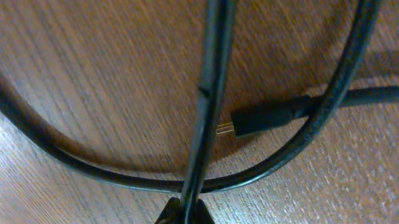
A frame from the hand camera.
Work out how much the end effector should move sideways and vertically to point at the small plug at 261,120. I need it in centimeters. Leave out the unit. Use signs: + is left and down.
(-2.8, -3.6)

Along the line the hand is pointing, how far ahead of the fingertips does the small plug at 261,120 lie in centimeters? Leave out the unit.
1.0

